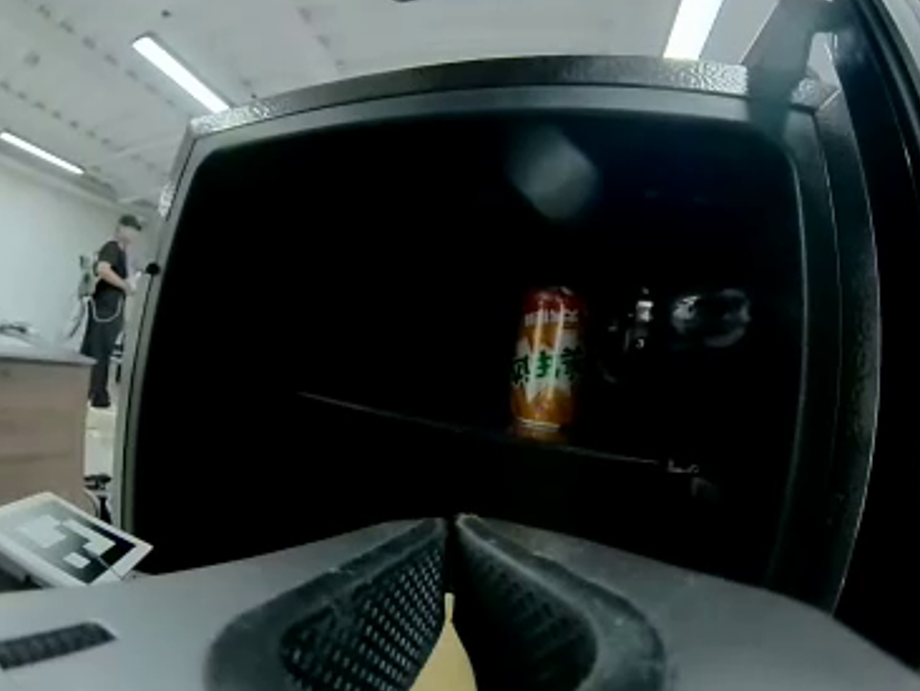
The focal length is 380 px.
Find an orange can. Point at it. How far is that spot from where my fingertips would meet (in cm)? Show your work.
Where the fingertips would meet: at (425, 499), depth ≈ 10.7 cm
Orange can: at (549, 358), depth ≈ 29.0 cm
Forward = object depth - fingertip depth = 29.0 - 10.7 = 18.3 cm
Right of the fingertips ≈ 8.5 cm
Down from the fingertips ≈ -2.4 cm
Total distance = √(forward² + right² + down²) = √(18.3² + 8.5² + (-2.4)²) = 20.3 cm
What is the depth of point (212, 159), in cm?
21.0
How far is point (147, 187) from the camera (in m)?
5.44
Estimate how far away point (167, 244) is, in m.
0.21
